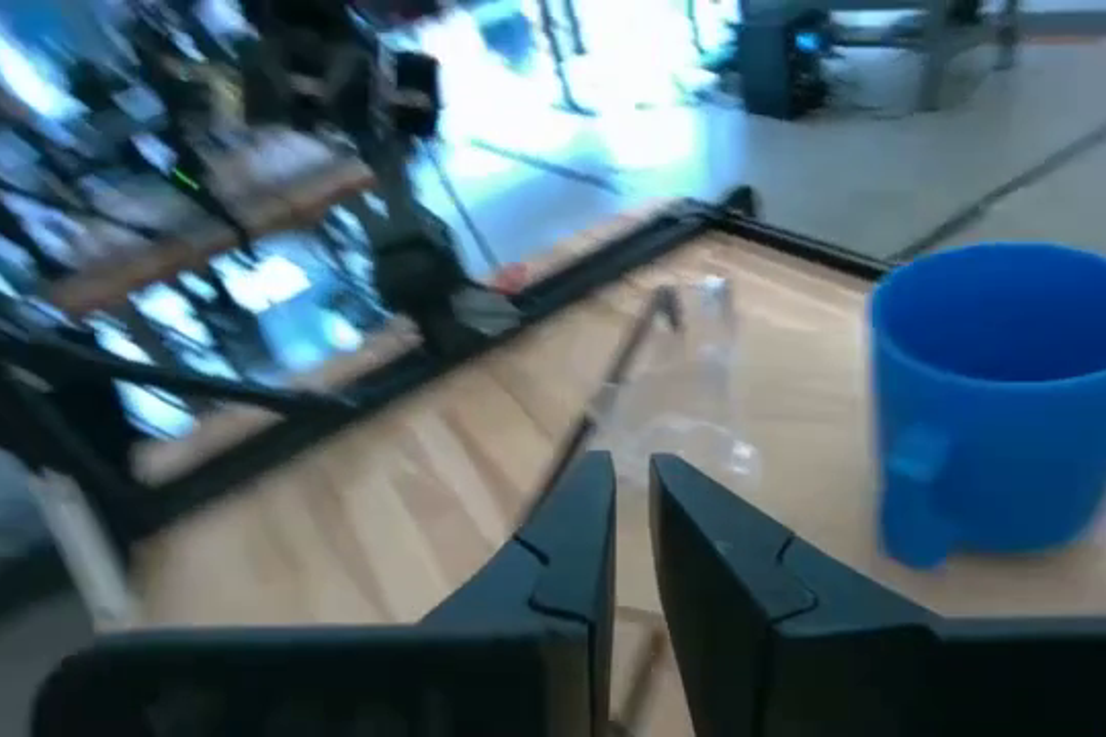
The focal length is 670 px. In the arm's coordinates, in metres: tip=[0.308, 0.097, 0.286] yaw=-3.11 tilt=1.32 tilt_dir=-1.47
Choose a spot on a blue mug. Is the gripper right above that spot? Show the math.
Blue mug: pixel (1016, 324)
Where the gripper would land: below the image
Gap right in the image ≈ 0.132 m
Gap up in the image ≈ 0.132 m
Image right, in the arm's axes = (cos(yaw), sin(yaw)) = (cos(-3.11), sin(-3.11)) = (-1.000, -0.032)
Image up, in the arm's axes = (-sin(yaw), cos(yaw)) = (0.032, -1.000)
Move = gap right * image right + gap up * image up = 0.132 * (-1.000, -0.032) + 0.132 * (0.032, -1.000) = (-0.128, -0.136) m
Target = tip + move = (0.308, 0.097) + (-0.128, -0.136) = (0.180, -0.039) m
Length of the move = sqrt((-0.128)^2 + (-0.136)^2) = 0.187 m
Lined up (within 0.02 m)? 0.187 >= 0.02, so no
